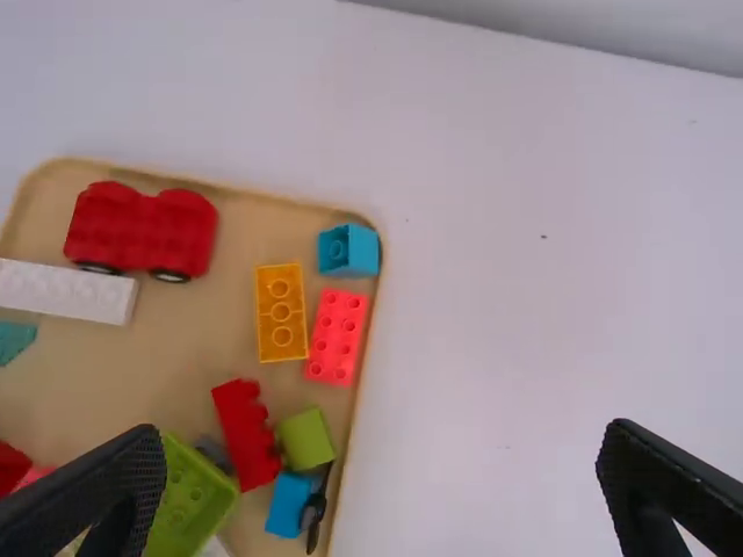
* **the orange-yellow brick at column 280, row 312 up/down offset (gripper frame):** 0.078 meters down.
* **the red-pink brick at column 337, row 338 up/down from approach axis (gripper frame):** 0.097 meters down.
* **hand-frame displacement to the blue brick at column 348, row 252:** 0.022 meters left, 0.043 meters down, 0.212 meters forward.
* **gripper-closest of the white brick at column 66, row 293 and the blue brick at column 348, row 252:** The blue brick.
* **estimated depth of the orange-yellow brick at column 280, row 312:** 0.301 meters.
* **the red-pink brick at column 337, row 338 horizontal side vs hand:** Left.
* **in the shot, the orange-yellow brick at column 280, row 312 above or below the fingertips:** Above.
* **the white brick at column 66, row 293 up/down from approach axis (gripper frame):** 0.068 meters down.
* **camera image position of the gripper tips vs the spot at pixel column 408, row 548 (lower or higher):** Higher.
